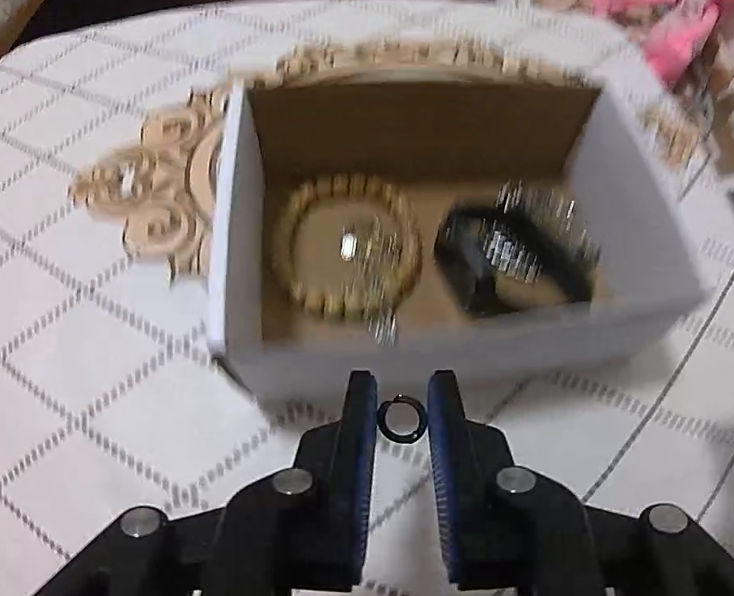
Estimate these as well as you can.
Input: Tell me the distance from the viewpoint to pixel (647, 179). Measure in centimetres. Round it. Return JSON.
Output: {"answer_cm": 19}
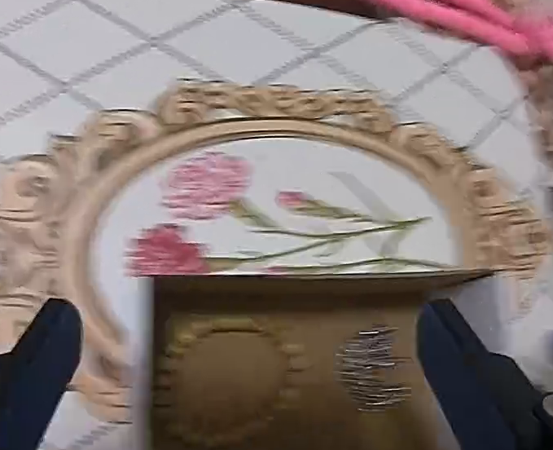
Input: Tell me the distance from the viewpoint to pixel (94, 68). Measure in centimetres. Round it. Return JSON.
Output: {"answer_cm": 28}
